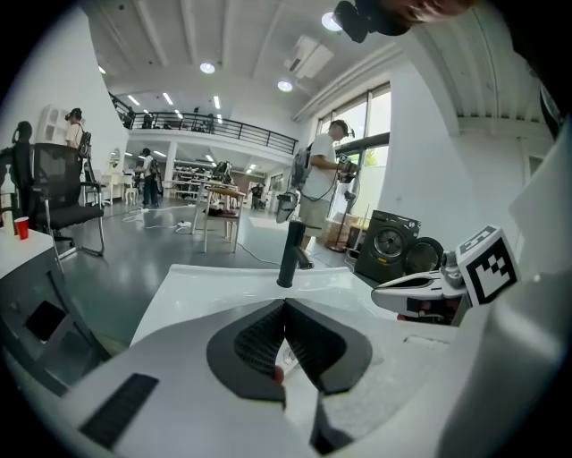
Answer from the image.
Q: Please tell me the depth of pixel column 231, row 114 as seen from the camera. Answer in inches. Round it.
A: 164in or so.
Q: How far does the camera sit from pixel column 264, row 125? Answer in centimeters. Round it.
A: 468cm.
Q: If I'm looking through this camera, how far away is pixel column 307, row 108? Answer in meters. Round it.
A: Depth: 4.00m.
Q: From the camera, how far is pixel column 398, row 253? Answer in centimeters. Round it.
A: Somewhere near 132cm.
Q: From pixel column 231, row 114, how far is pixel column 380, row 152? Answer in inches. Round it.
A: Estimated: 215in.
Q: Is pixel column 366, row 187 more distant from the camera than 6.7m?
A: No.
